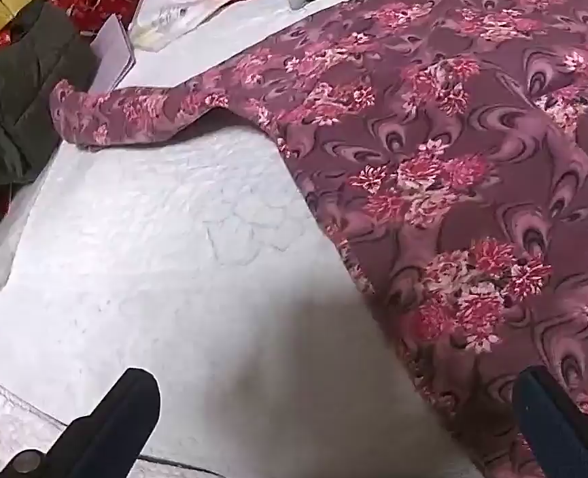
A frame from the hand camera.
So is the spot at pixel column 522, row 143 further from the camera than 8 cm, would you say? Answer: yep
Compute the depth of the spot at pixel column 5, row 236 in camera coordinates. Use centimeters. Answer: 41.2
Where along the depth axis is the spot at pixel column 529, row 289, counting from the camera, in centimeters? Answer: 15.6
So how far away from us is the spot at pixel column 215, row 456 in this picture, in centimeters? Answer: 18.8
